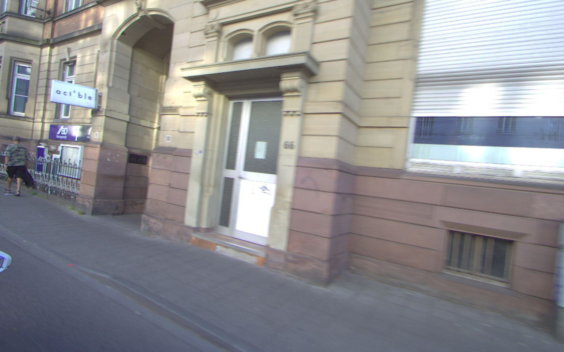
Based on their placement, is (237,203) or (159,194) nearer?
(237,203)

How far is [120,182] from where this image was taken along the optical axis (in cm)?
805

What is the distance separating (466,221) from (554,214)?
0.95 metres

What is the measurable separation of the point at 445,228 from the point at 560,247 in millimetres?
1254

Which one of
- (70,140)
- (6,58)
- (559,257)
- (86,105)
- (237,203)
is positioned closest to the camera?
(559,257)

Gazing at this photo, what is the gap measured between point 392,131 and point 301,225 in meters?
2.11

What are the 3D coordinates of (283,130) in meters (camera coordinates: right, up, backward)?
(0.00, 0.86, -4.84)

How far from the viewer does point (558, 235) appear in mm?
3604

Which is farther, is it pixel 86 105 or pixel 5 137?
pixel 5 137

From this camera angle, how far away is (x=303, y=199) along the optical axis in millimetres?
4446

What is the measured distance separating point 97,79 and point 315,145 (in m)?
6.82

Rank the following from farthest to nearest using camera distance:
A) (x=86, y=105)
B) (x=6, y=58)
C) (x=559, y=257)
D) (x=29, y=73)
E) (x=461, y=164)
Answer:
(x=29, y=73)
(x=6, y=58)
(x=86, y=105)
(x=461, y=164)
(x=559, y=257)

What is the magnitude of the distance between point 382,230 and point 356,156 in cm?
128

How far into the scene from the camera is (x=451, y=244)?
443 centimetres

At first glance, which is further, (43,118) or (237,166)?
(43,118)

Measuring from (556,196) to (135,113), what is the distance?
9307 mm

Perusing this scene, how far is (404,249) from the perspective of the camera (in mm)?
4502

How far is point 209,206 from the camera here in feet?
18.3

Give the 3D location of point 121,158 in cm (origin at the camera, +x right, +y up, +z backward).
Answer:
(-447, 68, -801)

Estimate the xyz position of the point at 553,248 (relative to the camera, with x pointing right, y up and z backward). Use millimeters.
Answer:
(3386, -782, -3633)

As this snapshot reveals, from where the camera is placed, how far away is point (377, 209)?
15.6 feet

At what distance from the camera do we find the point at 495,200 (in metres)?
3.96

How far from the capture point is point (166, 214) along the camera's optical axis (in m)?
6.06
